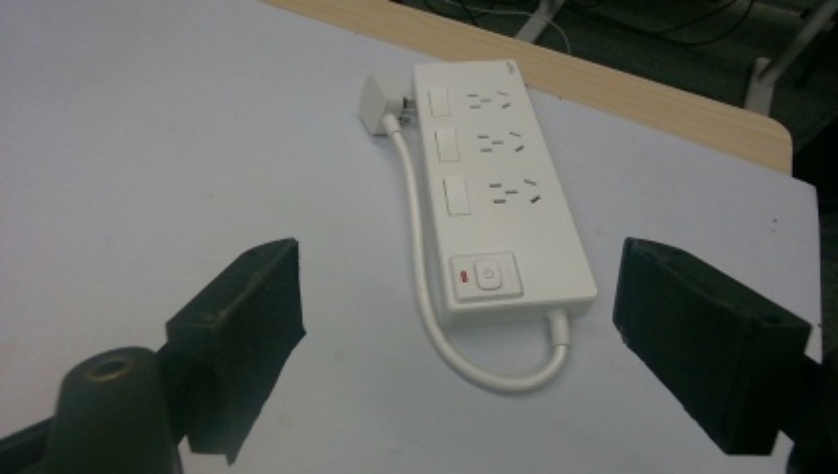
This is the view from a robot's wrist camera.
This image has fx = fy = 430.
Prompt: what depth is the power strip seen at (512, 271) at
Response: 9.6 inches

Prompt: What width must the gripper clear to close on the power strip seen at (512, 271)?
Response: 3.5 inches

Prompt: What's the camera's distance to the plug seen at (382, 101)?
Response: 12.2 inches

